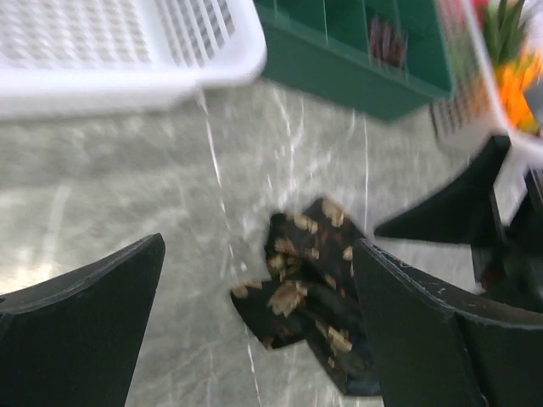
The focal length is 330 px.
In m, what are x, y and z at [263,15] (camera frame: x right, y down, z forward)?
(-0.006, -0.152, 0.263)

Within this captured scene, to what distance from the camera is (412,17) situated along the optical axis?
0.456 meters

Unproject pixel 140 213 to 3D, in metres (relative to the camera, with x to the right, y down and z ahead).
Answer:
(-0.103, 0.006, 0.263)

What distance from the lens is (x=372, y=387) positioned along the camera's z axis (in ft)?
1.007

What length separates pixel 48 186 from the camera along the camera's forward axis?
0.236 m

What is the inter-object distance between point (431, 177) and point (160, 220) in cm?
37.9

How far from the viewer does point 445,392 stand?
0.072 metres

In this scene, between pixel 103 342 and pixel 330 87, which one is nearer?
pixel 103 342

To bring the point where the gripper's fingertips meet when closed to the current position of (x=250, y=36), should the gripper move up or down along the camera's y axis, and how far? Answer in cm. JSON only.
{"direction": "up", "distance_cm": 13.5}

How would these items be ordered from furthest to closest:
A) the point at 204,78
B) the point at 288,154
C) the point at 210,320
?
the point at 288,154 → the point at 210,320 → the point at 204,78

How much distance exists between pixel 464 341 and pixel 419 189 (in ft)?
1.386

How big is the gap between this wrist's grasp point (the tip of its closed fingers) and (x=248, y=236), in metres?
0.155

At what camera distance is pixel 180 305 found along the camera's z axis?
0.258 metres

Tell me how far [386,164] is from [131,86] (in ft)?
1.090

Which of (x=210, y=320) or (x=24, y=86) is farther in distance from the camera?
(x=210, y=320)

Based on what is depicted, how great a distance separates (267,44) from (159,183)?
15.6 cm

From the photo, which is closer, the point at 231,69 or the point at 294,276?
the point at 231,69

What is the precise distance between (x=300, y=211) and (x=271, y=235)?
59 mm

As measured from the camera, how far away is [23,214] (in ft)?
0.737

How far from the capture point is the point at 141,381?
9.11 inches

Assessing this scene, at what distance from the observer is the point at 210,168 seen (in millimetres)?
303

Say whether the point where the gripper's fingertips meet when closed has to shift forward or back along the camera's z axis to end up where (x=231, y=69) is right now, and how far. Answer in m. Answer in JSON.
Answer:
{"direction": "forward", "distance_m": 0.061}

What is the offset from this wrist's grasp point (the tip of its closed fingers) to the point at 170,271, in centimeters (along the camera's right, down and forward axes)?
(-7.3, 3.4, 11.2)

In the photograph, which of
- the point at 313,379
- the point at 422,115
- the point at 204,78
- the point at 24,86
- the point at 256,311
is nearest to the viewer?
the point at 24,86

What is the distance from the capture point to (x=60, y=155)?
245 mm

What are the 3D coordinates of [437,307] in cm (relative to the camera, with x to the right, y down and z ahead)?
(3.8, 2.3, 7.5)

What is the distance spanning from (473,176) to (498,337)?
0.215 m
